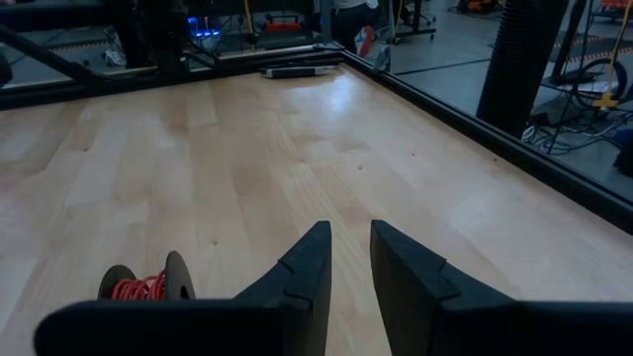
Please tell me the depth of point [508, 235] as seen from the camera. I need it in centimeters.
I'd say 27.5 cm.
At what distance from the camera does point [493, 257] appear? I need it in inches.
Somewhere near 10.1 in.
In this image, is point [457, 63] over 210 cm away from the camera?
Yes
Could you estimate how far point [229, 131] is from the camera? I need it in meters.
About 0.465 m.
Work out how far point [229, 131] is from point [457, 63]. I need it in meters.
About 3.539 m, straight-line.
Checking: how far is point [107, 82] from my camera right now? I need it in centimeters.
About 61.7 cm.
